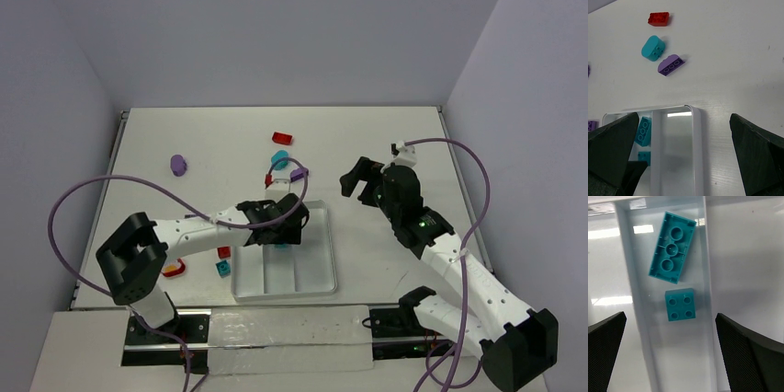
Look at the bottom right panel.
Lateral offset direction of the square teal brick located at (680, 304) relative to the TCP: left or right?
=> Right
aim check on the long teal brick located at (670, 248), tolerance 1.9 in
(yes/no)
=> Yes
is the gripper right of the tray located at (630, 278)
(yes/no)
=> Yes
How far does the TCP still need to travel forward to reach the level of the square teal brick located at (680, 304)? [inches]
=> 1.0 in
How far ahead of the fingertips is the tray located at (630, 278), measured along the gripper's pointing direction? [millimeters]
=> 41 mm
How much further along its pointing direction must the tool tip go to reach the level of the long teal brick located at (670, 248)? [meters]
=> 0.059 m
